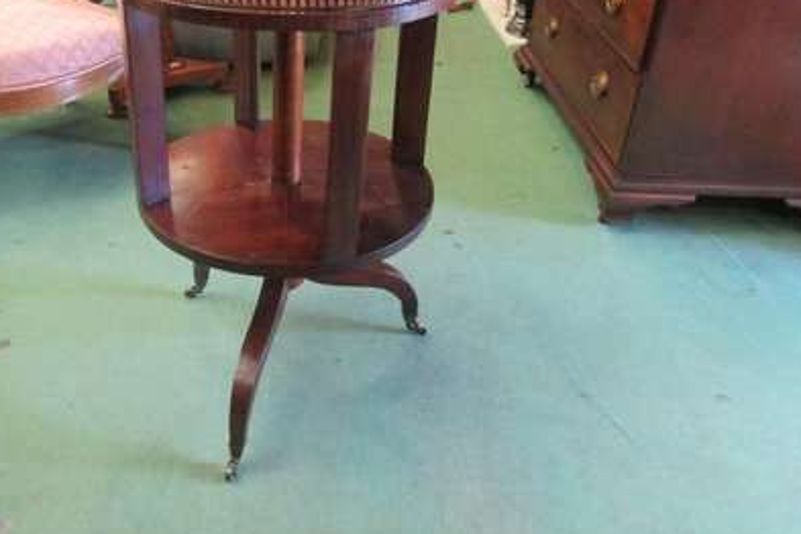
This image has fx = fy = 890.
For my depth test, please say which of point (x=367, y=339) and point (x=233, y=204) is the farther object.
Point (x=367, y=339).
Please identify which of point (x=769, y=321) and point (x=465, y=471) is nearest the camera.
Point (x=465, y=471).
how far between the mahogany circular table @ (x=288, y=157) and point (x=465, y=471)
0.57 metres.
